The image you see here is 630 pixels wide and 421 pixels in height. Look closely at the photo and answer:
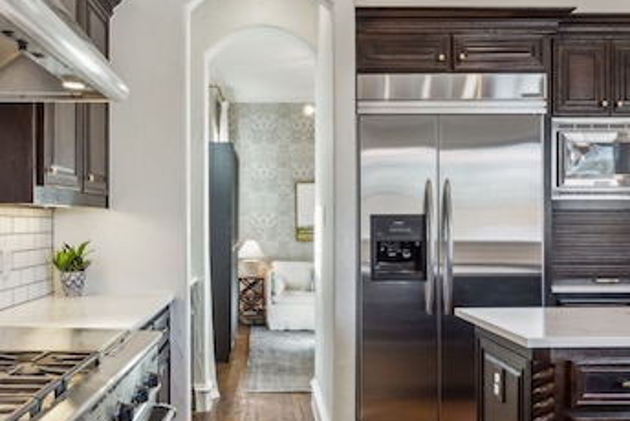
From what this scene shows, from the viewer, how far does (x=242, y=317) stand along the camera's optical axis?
7.77 metres

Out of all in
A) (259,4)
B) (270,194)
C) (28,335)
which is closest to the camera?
(28,335)

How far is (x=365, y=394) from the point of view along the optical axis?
3.84 meters

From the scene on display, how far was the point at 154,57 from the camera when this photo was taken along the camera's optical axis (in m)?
3.37

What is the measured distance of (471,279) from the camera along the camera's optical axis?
12.7 ft

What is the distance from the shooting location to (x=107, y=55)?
3.34m

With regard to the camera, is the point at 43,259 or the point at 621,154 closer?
the point at 43,259

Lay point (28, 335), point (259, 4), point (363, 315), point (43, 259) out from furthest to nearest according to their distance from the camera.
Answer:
point (259, 4) → point (363, 315) → point (43, 259) → point (28, 335)

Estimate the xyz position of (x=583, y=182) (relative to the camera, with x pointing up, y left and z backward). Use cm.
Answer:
(17, -159, -411)

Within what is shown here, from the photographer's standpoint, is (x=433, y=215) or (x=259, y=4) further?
(x=259, y=4)

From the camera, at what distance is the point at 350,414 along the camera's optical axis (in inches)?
136

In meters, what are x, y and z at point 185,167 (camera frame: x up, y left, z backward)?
(0.22, 0.66, -3.37)

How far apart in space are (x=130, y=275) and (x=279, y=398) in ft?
6.31

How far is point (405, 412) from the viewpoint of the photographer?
12.6ft

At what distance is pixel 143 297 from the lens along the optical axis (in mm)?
3202

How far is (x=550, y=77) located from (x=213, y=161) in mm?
3115

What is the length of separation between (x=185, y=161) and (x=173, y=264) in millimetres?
528

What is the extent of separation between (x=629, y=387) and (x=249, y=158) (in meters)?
6.81

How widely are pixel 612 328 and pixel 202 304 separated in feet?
10.1

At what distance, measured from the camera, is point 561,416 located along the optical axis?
6.88ft

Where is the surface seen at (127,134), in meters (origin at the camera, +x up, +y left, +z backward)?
(0.39, 0.97, -3.35)

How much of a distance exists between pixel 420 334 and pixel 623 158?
164 cm

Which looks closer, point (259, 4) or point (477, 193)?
point (477, 193)
